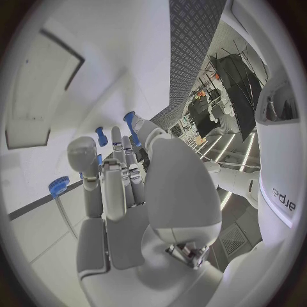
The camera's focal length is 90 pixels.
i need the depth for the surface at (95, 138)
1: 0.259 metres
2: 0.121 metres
2
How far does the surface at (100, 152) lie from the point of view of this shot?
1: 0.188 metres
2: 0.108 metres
1
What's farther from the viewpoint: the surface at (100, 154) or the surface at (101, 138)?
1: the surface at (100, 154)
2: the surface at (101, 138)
1
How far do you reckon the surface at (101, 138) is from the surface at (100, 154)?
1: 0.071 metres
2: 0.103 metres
2
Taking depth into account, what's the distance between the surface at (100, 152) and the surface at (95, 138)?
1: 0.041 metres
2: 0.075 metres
2
